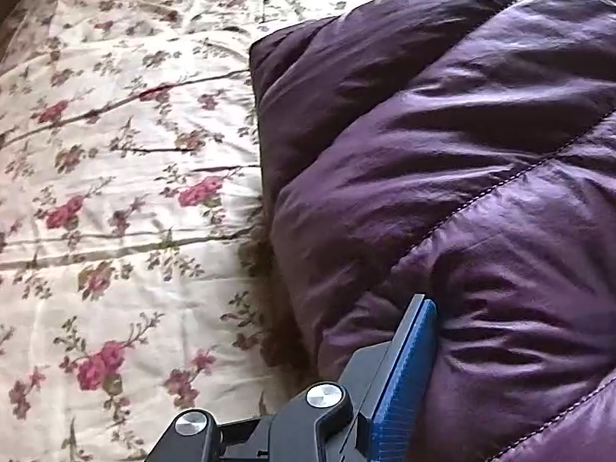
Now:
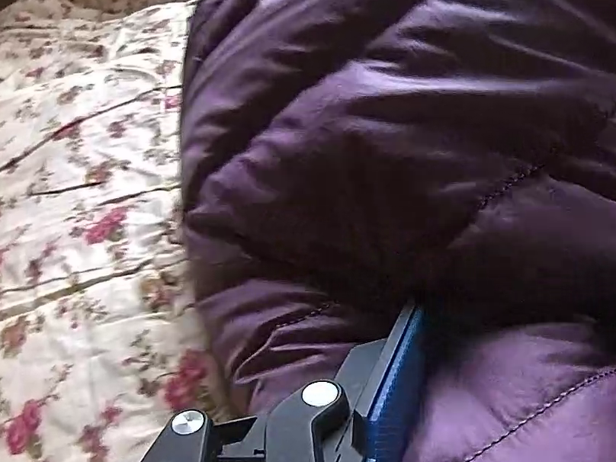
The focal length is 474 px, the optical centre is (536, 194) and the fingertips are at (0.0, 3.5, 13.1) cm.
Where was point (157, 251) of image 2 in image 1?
[254, 222]
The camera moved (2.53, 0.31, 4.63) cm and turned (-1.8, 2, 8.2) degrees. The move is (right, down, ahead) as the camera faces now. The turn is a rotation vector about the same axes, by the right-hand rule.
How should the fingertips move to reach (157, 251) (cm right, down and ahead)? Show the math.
Match in image 1: (254, 222)
Lens distortion: too large to triangulate
Depth ~ 17.2 cm
Right of the camera ~ -18.2 cm
Down from the camera ~ 2.7 cm
From the fingertips = (right, down, depth) - fingertips = (-18.2, 2.7, 17.2) - (0.0, 3.5, 13.1) = (-18.2, -0.8, 4.1) cm
Would the fingertips close on that exact spot? no
